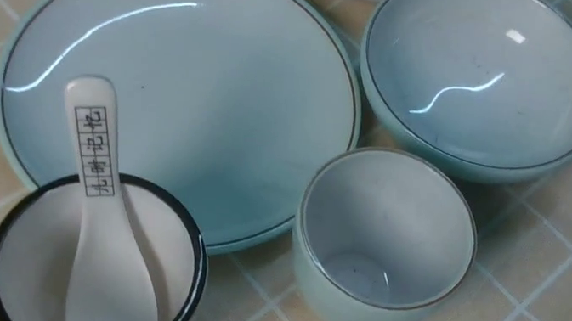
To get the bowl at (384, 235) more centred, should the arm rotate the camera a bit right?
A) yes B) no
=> A) yes
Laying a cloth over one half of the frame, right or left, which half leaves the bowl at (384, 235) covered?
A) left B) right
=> B) right
